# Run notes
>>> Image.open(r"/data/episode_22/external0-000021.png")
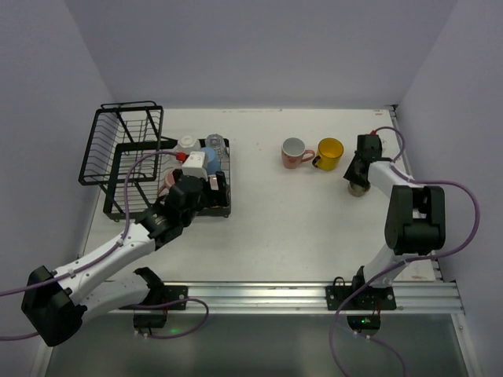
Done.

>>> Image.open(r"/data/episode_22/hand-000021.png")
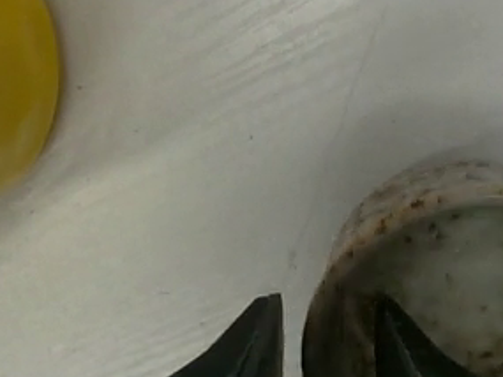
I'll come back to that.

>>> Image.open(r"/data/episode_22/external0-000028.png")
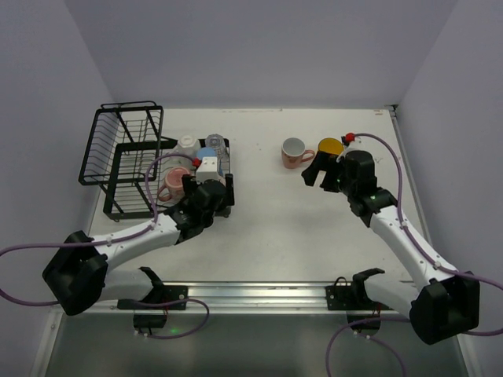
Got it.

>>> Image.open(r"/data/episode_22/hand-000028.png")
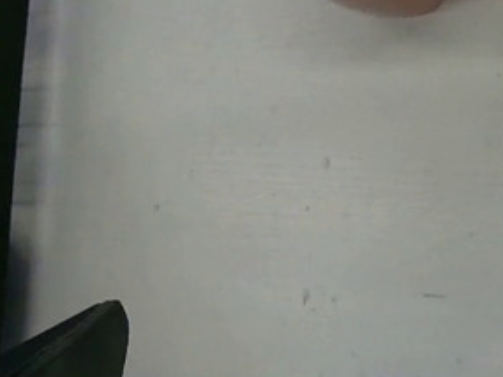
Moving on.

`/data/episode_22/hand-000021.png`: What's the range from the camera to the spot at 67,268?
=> about 19.1 centimetres
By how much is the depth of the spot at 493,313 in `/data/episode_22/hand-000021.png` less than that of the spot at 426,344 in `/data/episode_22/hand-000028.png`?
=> 13.6 centimetres
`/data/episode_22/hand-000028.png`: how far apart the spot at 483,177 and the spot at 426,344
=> about 7.7 centimetres
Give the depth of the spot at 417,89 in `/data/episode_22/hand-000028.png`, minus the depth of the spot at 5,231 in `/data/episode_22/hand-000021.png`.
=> 12.3 centimetres
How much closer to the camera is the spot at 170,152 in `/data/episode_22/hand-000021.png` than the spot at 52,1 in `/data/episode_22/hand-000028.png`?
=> 26.6 centimetres
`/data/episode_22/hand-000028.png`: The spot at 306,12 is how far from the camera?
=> about 35.0 centimetres
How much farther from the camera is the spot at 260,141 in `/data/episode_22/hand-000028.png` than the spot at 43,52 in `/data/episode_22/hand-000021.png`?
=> 18.8 centimetres
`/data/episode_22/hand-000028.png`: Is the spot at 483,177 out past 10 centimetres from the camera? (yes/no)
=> yes
